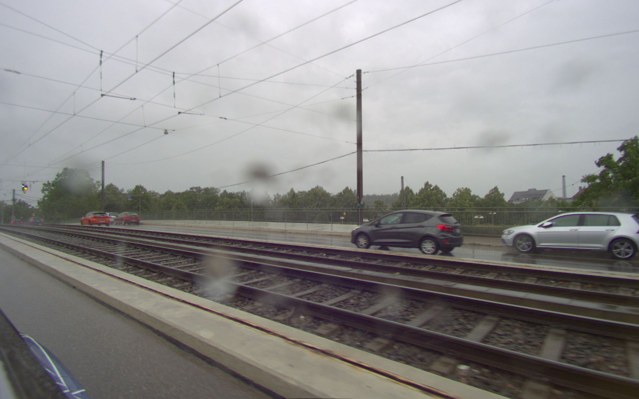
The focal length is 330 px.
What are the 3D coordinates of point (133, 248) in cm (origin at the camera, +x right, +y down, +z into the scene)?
(-629, 171, 1151)

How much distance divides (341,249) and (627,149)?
1920 centimetres

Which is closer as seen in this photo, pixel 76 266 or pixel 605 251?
pixel 76 266

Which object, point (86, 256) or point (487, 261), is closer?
point (487, 261)

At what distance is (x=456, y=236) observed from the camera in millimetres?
9993

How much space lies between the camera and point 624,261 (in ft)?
33.2

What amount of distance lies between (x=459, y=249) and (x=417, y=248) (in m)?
1.31

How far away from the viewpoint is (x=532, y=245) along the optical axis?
11.6m

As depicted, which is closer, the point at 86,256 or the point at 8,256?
the point at 86,256

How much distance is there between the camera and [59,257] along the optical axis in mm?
9265

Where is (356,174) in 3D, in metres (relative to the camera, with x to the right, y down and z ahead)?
(3.14, -1.71, 24.62)

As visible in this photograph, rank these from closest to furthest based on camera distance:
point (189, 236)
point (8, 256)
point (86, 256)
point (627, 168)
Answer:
1. point (86, 256)
2. point (8, 256)
3. point (189, 236)
4. point (627, 168)

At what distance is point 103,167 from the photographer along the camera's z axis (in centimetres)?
6309

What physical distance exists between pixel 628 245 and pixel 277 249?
427 inches

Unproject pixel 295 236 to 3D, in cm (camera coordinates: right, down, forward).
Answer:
(-127, 243, 2182)

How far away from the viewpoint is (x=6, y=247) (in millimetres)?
12455

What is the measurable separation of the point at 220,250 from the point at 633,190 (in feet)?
70.7

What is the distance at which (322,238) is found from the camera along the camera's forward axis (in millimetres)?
20316

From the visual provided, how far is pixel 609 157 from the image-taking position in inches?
780

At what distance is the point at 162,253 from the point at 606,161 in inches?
962

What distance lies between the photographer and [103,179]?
62899mm

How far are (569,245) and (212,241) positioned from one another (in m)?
13.1

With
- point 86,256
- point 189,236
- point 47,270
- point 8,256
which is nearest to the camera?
point 47,270
